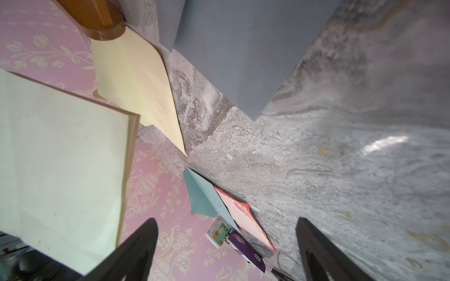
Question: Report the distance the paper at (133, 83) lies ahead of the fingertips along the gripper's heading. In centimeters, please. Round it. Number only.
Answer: 23

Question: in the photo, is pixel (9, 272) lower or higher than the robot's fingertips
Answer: lower

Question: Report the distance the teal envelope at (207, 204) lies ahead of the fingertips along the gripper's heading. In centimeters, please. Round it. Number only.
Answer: 29

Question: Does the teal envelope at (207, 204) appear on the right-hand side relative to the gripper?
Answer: no

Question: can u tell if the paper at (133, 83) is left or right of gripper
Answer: left

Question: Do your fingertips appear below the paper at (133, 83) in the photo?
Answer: yes

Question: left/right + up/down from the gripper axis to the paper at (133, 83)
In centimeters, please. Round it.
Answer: left 17; up 4

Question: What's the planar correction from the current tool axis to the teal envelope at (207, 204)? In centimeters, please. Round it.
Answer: left 6; down 31

